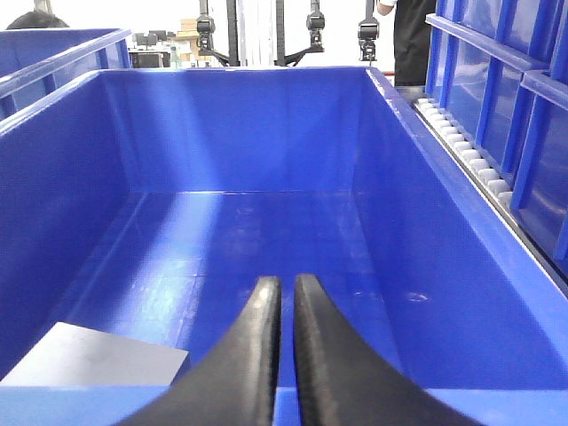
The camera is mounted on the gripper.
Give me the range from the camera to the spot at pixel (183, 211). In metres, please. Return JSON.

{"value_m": 0.571}

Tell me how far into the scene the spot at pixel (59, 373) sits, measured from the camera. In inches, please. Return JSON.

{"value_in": 9.7}

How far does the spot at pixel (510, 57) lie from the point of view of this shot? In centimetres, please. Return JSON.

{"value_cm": 57.7}

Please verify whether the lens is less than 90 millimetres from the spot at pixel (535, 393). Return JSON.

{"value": false}

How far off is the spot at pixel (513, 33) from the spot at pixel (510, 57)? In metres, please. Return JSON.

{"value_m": 0.051}

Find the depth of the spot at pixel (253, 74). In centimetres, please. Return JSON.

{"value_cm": 54.0}

